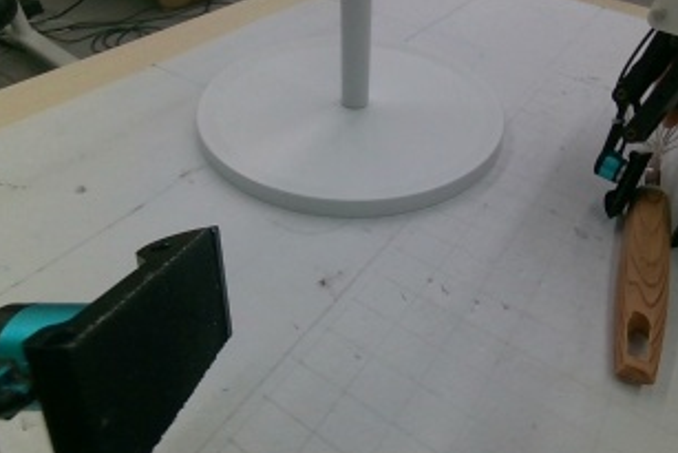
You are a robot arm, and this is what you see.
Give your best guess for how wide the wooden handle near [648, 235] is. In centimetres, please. 2.3
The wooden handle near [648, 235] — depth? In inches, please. 9.8
